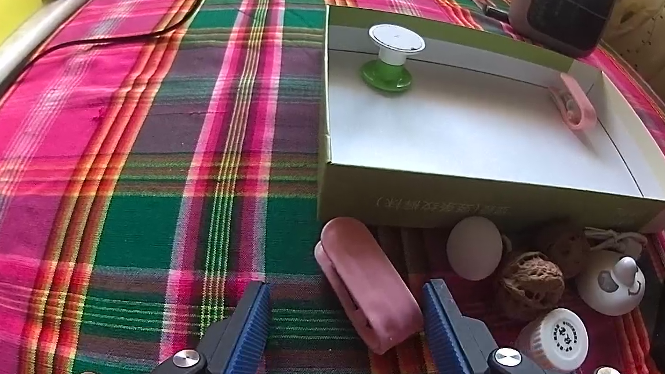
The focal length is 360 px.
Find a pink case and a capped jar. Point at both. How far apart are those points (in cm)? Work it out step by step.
Pink case: pixel (371, 290), depth ≈ 11.2 cm
Capped jar: pixel (557, 340), depth ≈ 11.1 cm
Difference in the image plane ≈ 7.6 cm
Depth difference = 11.2 - 11.1 = 0.1 cm
Distance = sqrt(difference in the image plane^2 + depth difference^2) = sqrt(7.6^2 + 0.1^2) = 7.6 cm
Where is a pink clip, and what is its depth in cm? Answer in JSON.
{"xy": [574, 102], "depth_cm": 22.4}
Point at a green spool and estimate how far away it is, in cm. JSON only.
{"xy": [392, 58], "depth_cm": 19.9}
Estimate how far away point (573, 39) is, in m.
0.305
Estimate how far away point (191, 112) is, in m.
0.181
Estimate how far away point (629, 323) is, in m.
0.137
